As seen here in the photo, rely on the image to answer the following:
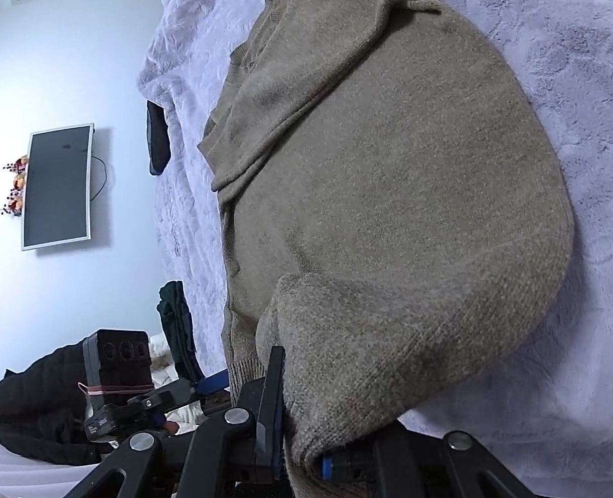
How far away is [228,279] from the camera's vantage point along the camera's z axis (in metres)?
0.46

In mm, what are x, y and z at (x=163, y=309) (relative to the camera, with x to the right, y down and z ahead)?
(-426, 175, 839)

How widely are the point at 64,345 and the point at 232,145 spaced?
1.54 metres

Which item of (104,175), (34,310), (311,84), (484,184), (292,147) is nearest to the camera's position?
(484,184)

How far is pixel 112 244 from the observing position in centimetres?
147.7

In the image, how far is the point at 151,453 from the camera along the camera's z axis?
0.06 metres

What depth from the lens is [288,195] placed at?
31.8cm

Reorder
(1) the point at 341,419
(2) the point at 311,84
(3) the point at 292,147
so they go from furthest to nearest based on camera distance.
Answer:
(3) the point at 292,147
(2) the point at 311,84
(1) the point at 341,419

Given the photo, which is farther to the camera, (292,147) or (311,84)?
(292,147)

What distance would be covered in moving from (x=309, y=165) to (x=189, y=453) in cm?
26.0

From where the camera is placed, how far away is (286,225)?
1.058ft

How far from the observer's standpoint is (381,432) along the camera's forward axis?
0.07m

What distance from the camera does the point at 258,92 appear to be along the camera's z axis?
320 millimetres

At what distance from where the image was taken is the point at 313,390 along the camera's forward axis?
0.08 metres

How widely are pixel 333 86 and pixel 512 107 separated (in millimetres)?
166

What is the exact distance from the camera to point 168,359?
1.12m

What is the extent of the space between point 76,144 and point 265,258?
5.802ft

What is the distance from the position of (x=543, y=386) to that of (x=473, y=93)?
6.24 inches

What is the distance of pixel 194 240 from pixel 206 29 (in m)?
0.50

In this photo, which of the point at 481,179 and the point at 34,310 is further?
the point at 34,310

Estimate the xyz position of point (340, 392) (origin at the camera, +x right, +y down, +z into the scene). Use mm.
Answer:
(10, 39, 77)

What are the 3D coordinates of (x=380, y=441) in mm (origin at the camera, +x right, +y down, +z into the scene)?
(20, 50, 68)
